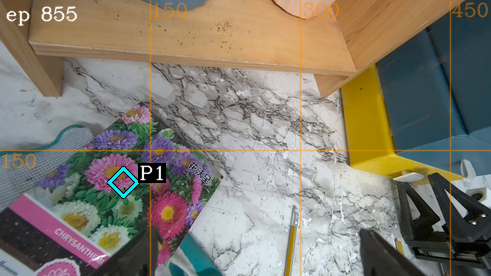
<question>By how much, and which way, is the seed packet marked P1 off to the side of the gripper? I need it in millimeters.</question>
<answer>113 mm to the left.</answer>
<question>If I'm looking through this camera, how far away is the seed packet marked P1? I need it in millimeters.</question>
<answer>Roughly 178 mm.</answer>
